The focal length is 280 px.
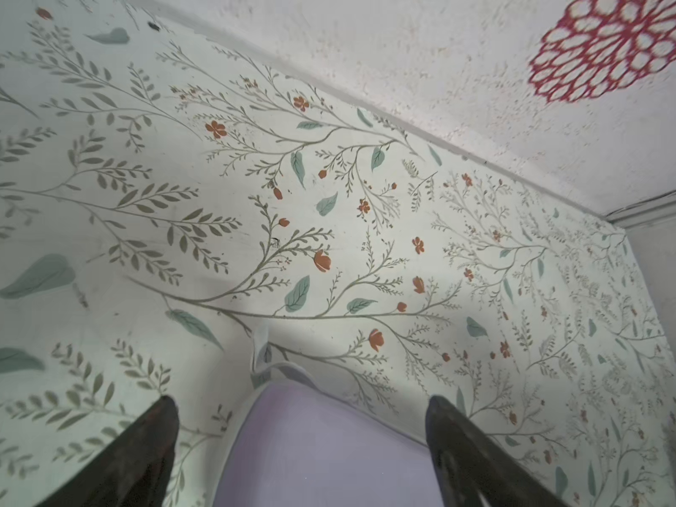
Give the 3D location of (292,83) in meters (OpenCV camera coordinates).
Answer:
(-0.044, -0.149, 0.261)

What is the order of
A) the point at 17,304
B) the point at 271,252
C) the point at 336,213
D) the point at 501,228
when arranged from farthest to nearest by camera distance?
the point at 501,228
the point at 336,213
the point at 271,252
the point at 17,304

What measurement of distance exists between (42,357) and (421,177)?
326 millimetres

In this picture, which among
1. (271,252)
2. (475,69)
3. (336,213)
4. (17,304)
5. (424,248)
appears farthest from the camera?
(475,69)

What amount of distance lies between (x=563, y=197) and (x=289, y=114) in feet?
1.760

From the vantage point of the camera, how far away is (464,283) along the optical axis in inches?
11.89

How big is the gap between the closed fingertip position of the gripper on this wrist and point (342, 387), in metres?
0.112

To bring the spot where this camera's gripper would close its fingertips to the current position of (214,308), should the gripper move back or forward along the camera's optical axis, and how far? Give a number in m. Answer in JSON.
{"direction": "forward", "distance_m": 0.076}

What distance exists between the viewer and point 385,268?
0.253 metres

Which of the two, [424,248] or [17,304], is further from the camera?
[424,248]

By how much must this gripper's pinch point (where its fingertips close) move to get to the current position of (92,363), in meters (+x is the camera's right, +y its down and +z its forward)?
(-0.115, 0.003, 0.038)

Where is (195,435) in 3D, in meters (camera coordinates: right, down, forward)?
(-0.077, 0.092, 0.147)

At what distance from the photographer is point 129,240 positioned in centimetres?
15.7

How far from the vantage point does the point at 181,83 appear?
0.202 metres

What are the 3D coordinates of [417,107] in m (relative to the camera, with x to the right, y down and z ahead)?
(0.094, -0.166, 0.353)

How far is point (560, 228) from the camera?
0.456 metres

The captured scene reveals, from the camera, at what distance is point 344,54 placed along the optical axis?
0.287 meters

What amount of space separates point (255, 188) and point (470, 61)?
270mm

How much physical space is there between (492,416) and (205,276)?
0.882 ft

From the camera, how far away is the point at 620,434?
366 mm

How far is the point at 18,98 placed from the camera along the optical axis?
0.479ft

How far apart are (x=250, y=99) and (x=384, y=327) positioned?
8.22 inches

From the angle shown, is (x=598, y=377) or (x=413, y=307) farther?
(x=598, y=377)

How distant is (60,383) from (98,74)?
0.591 feet

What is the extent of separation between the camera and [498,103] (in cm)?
37.1

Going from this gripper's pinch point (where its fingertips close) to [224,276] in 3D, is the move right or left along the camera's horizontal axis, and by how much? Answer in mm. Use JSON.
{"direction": "left", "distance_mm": 65}
